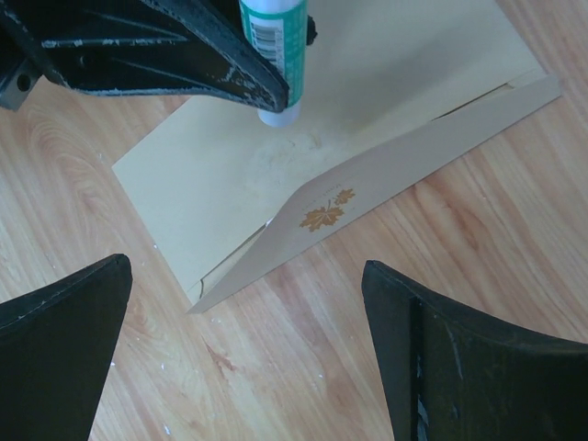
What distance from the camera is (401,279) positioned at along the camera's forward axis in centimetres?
11.7

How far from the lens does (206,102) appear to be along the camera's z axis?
0.23 metres

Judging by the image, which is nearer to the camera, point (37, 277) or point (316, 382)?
point (316, 382)

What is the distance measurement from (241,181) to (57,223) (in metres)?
0.14

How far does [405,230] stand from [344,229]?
0.03 m

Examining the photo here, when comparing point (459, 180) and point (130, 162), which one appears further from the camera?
point (130, 162)

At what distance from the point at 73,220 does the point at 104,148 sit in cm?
5.7

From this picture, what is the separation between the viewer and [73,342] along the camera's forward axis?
0.10 metres

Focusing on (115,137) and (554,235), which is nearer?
(554,235)

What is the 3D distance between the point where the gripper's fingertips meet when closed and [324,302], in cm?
9.0

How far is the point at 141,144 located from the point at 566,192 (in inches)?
9.01

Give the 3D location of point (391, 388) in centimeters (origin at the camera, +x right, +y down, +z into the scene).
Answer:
(2.8, 4.9, 11.8)

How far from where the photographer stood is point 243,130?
0.730 feet

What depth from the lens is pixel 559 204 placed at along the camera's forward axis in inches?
7.60

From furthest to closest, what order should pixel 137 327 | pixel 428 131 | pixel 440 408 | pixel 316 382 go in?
pixel 137 327 → pixel 316 382 → pixel 428 131 → pixel 440 408

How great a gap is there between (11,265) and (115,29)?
24.6cm

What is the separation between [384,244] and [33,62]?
17.6cm

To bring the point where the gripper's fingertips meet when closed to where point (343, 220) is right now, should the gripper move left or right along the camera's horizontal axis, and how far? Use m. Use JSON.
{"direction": "right", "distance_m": 0.044}

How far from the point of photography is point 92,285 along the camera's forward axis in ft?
0.36

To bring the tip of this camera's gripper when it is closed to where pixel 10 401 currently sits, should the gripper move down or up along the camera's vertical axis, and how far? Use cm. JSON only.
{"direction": "down", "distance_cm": 1.9}

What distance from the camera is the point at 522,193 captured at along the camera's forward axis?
19.6cm

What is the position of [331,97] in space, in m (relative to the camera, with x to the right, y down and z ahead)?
(0.019, -0.065, 0.209)

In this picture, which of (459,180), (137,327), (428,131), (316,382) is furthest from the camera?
(137,327)

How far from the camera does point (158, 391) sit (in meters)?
0.26

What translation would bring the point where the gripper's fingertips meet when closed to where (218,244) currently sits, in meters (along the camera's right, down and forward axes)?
(-0.027, -0.003, 0.087)

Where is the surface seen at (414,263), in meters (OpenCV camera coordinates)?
(0.062, 0.022, 0.211)

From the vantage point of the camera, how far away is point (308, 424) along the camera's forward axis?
239 millimetres
